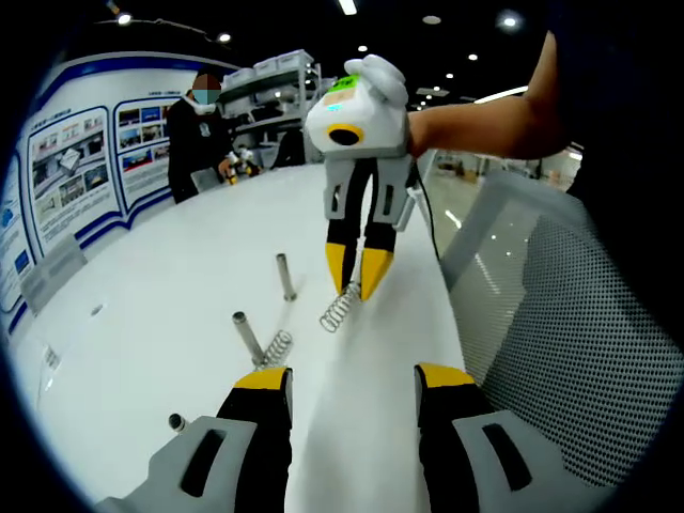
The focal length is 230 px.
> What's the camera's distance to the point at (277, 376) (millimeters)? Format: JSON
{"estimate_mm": 92}
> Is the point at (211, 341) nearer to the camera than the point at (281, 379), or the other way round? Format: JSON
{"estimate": "point at (281, 379)"}
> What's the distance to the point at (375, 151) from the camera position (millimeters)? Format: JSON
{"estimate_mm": 168}
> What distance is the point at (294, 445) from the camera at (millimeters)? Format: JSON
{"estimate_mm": 120}
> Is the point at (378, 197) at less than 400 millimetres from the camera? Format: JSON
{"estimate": true}
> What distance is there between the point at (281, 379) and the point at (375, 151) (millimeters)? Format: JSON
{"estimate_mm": 172}
